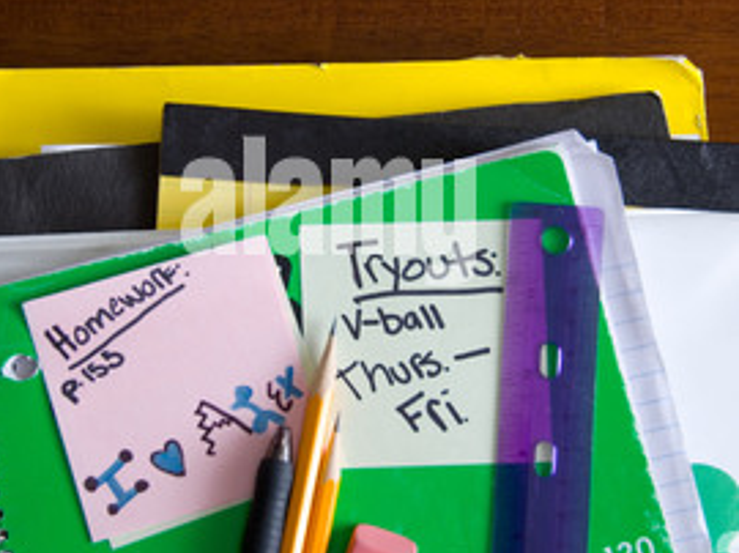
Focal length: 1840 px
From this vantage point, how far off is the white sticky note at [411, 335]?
22.6 in
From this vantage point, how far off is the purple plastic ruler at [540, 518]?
22.1 in
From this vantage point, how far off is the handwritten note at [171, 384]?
22.3 in
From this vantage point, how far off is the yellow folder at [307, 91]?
24.3 in
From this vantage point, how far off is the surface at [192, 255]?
22.6 in
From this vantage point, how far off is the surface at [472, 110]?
23.9 in
